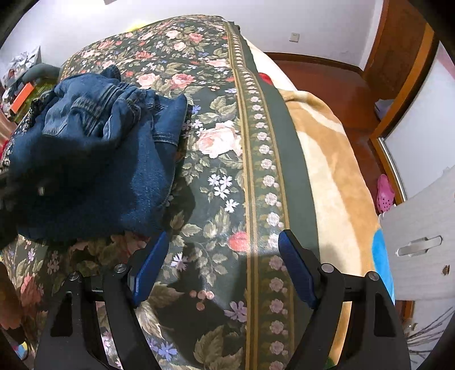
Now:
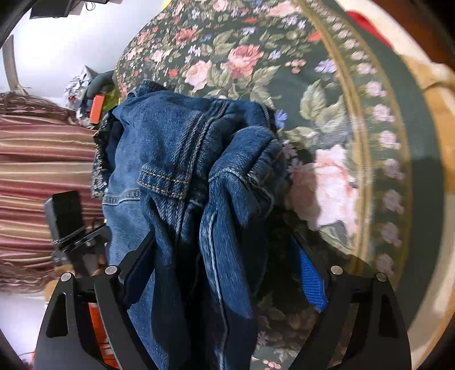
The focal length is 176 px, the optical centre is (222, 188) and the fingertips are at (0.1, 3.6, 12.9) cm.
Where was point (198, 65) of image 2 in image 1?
[149, 75]
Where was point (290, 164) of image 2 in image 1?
[198, 130]
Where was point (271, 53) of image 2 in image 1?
[201, 81]
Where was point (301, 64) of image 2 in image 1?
[217, 88]
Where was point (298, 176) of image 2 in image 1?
[203, 134]
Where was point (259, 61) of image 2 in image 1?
[192, 83]
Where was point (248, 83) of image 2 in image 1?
[181, 91]
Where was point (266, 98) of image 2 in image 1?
[189, 100]
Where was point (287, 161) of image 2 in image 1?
[196, 129]
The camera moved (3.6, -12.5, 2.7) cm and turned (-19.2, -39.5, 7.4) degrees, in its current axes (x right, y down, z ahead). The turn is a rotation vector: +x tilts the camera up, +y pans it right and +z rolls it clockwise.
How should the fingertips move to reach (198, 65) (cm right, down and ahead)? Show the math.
In image 1: (149, 75)
Lens distortion: noticeable, but triangulation still works here
Without the rotation = (149, 75) rotated by (19.2, 39.5, -7.4) degrees = (252, -15)
Parallax in y = -15 − 65 = -80 px
Pixels from centre = -15 − 188 = -203 px
Depth = (focal length × move down − pixels from centre × move ahead) / parallax = (176 × (-12.5) − (-203) × 2.7) / (-80) = (-2200 − (-548.1)) / (-80) = -1651.9 / (-80) = 20.6 cm
Right of the camera ≈ -3.4 cm
Down from the camera ≈ -17.6 cm
Offset = (right, down, depth) − fingertips = (-3.4, -17.6, 20.6) − (0.1, 3.6, 12.9) = (-3.5, -21.2, 7.7) cm
Would the fingertips close on that exact spot? no
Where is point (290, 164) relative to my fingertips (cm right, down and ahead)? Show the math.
In image 1: (198, 130)
Lens distortion: small
Without the rotation = (198, 130) rotated by (19.2, 39.5, -7.4) degrees = (325, 29)
Parallax in y = 29 − 164 = -135 px
Pixels from centre = 29 − 188 = -159 px
Depth = (focal length × move down − pixels from centre × move ahead) / parallax = (176 × (-12.5) − (-159) × 2.7) / (-135) = (-2200 − (-429.3)) / (-135) = -1770.7 / (-135) = 13.1 cm
Right of the camera ≈ 5.4 cm
Down from the camera ≈ -1.8 cm
Offset = (right, down, depth) − fingertips = (5.4, -1.8, 13.1) − (0.1, 3.6, 12.9) = (5.3, -5.4, 0.2) cm
Would the fingertips close on that exact spot? no
